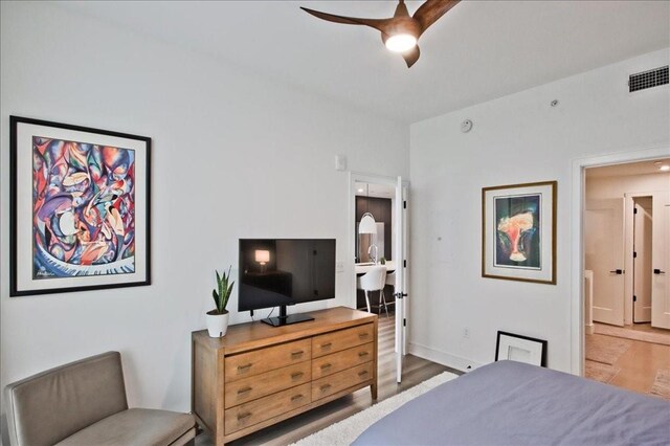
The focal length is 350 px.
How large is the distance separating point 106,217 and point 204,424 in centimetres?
159

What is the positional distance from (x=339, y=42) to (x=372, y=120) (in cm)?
156

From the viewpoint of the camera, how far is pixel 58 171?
2.12 meters

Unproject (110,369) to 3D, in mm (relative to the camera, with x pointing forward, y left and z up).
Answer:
(2156, 1399, -910)

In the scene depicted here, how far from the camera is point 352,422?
2.72 m

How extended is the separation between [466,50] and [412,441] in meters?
2.62

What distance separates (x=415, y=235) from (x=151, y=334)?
310 cm

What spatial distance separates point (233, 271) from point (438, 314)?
2.51m

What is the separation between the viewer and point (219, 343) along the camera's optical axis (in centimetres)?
235

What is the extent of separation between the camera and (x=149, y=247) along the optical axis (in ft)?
8.07

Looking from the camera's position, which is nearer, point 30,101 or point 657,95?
point 30,101

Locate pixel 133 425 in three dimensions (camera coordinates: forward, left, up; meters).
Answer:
(1.91, 1.11, -1.12)

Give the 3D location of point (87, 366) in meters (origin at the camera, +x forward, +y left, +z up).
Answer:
(2.06, 1.48, -0.86)

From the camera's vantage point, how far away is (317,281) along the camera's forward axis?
3.17 metres

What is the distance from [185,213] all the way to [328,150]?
5.20 feet

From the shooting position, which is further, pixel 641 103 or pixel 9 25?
pixel 641 103

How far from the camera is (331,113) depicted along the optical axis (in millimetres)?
3627

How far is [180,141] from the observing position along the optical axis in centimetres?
264

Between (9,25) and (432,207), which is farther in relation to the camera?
(432,207)

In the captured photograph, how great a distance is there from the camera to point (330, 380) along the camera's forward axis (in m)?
2.88

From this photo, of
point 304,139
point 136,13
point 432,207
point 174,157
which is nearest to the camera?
point 136,13

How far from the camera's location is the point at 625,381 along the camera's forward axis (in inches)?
139

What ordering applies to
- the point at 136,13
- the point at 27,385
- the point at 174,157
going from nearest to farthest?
the point at 27,385 → the point at 136,13 → the point at 174,157
